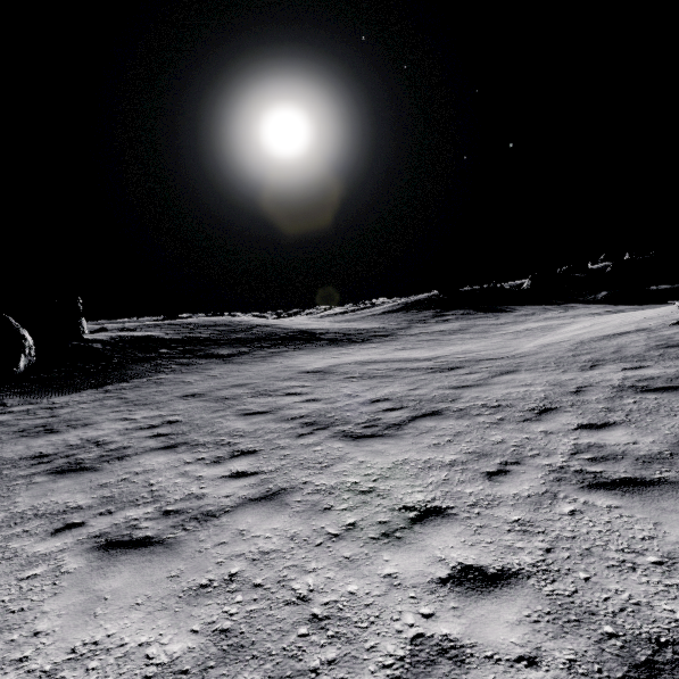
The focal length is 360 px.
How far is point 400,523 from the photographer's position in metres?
3.98

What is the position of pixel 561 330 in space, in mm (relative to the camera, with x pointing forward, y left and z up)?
(17346, -10565, 379)

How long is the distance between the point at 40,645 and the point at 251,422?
20.7ft

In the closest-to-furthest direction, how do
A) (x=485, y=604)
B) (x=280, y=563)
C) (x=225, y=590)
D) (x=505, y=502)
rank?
(x=485, y=604)
(x=225, y=590)
(x=280, y=563)
(x=505, y=502)

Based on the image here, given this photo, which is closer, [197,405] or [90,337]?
[197,405]

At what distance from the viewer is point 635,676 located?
6.93 feet

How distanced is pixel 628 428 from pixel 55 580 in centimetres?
773

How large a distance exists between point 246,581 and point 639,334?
13.6 meters

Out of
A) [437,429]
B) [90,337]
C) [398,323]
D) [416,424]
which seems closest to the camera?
[437,429]

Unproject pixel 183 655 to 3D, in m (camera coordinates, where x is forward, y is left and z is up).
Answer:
(2.66, 1.15, -2.34)

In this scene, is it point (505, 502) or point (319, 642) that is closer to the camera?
point (319, 642)

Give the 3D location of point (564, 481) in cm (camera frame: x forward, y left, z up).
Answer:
(439, -273, -173)

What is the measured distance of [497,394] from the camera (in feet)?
28.1

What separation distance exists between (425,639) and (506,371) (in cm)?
966

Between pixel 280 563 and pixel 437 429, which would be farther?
pixel 437 429

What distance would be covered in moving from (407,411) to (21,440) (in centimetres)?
1042

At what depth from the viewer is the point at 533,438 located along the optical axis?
19.1 ft

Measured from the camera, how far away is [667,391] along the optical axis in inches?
267

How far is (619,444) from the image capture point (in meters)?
5.16

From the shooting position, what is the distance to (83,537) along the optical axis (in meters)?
4.62

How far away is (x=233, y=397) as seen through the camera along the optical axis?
1214 centimetres

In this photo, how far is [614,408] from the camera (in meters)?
6.43

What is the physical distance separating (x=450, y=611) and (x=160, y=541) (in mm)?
3345
